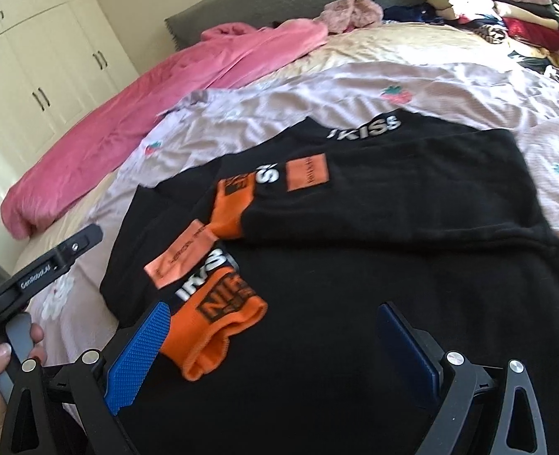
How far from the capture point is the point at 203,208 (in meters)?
0.285

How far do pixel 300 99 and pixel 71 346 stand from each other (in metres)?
0.508

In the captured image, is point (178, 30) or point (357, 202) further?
point (178, 30)

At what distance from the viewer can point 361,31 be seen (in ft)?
3.340

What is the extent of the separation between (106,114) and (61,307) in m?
1.012

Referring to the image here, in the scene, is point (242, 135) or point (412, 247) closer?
point (412, 247)

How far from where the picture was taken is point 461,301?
5.23 inches

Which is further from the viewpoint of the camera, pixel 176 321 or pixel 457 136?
pixel 457 136

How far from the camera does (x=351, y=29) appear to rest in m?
1.111

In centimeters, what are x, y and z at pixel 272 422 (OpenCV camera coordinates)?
(-0.3, 12.0, 12.4)

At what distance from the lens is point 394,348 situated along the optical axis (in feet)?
0.286

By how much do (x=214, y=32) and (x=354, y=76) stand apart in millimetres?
1103

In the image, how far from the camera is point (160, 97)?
2.331 ft

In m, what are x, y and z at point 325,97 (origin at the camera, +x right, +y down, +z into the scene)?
(0.080, -0.223, 0.393)

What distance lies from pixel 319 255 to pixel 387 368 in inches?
3.90

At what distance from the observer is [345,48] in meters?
0.768

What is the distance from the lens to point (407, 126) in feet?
0.857

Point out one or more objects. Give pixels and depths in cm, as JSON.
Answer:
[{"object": "orange cuff", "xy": [217, 330], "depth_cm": 16.6}, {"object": "sweatshirt", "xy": [358, 293], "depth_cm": 16.5}]
